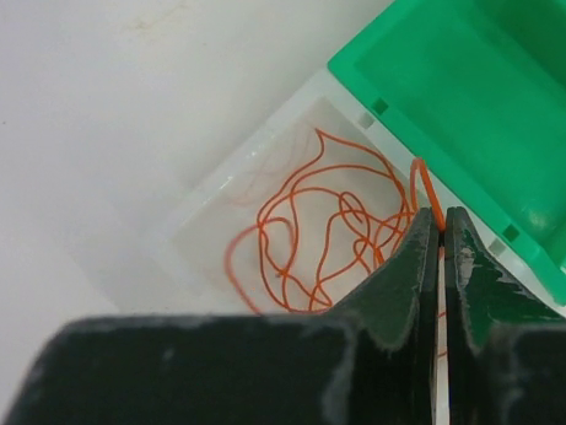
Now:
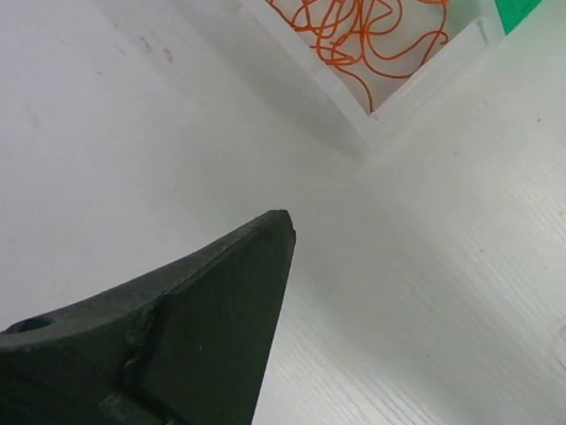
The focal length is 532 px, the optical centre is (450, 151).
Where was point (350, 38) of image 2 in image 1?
hidden
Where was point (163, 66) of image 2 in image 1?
hidden
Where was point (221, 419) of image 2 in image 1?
on the gripper
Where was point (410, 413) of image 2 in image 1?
out of view
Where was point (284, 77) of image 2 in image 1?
hidden
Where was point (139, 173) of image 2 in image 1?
out of view
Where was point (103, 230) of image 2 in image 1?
out of view
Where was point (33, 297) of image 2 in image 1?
out of view
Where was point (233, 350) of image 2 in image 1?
on the gripper
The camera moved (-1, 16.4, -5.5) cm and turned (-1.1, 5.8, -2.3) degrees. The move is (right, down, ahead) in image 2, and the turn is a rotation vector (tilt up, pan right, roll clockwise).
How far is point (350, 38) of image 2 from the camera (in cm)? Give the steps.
Match in image 1: hidden, so can't triangulate
Depth by eye: about 36.8 cm
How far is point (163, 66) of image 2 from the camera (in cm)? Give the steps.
Match in image 1: hidden, so can't triangulate
Depth by eye: about 34.9 cm
